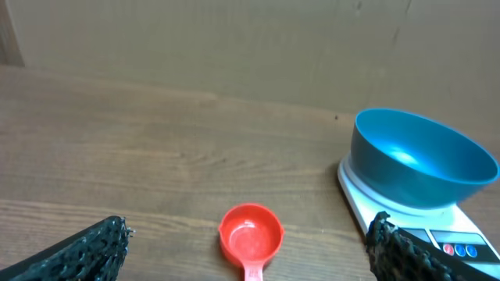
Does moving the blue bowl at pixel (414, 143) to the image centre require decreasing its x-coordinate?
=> yes
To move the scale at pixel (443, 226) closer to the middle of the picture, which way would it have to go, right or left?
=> left
